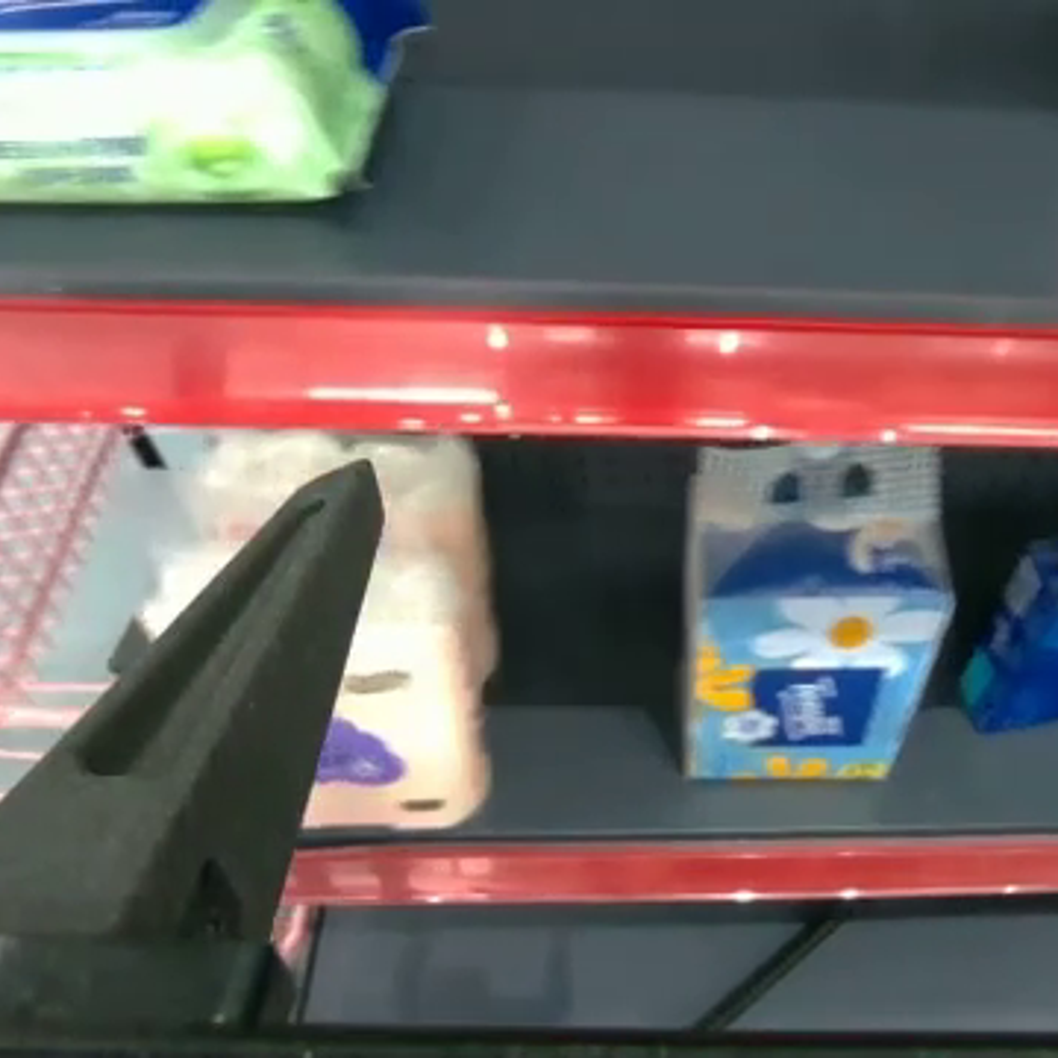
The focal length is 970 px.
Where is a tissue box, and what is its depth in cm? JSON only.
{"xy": [821, 601], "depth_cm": 49.6}
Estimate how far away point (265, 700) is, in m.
0.09
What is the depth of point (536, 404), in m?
0.30
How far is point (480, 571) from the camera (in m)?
0.59
